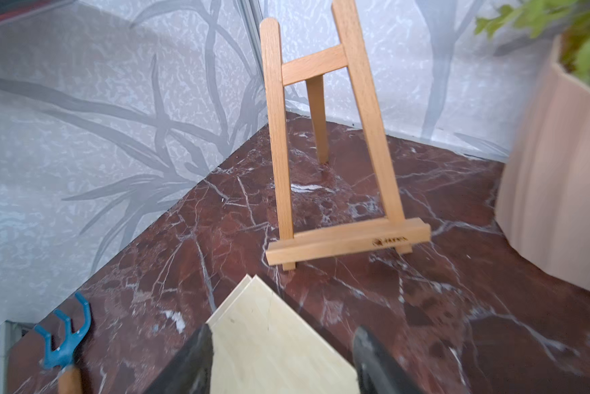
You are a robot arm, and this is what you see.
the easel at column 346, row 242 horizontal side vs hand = right
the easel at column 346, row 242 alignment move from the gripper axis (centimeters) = right by 7.6 / down by 7.1
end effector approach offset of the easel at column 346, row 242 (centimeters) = 16.2
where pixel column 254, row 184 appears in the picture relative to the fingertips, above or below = above
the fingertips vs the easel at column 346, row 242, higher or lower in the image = lower
